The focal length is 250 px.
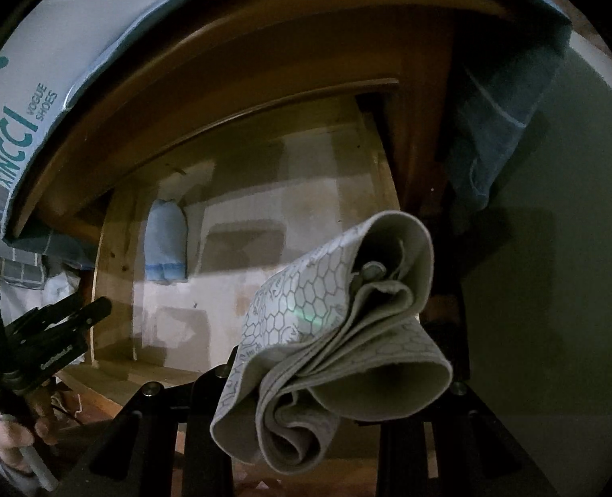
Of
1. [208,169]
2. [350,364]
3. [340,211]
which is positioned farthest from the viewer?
[208,169]

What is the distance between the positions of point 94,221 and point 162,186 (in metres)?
0.127

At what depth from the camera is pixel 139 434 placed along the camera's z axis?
4.3 centimetres

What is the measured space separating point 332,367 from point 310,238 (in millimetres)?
193

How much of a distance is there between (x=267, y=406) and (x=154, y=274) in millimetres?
285

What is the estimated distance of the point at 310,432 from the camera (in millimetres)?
62

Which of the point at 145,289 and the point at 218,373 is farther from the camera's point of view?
the point at 145,289

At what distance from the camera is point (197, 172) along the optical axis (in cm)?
31.8

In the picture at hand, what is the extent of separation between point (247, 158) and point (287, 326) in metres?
0.280

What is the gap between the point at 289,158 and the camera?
0.280 meters

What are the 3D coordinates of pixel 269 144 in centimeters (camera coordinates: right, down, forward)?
(-4.6, -13.4, 29.5)

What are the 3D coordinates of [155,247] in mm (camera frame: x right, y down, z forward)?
(-186, -3, 268)

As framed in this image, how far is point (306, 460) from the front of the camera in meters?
0.058

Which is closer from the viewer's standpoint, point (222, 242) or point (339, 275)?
point (339, 275)

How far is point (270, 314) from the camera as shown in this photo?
0.077 meters

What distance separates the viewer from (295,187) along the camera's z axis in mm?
266

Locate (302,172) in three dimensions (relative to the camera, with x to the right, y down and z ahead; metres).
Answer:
(-0.004, -0.085, 0.269)

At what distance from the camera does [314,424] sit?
0.059 m

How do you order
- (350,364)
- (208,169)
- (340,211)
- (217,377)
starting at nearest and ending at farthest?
(350,364) → (217,377) → (340,211) → (208,169)

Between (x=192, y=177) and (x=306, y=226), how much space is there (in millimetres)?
195

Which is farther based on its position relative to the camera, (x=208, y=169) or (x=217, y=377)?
(x=208, y=169)

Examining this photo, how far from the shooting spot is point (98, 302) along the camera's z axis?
245 mm

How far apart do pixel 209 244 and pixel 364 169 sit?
0.195 metres
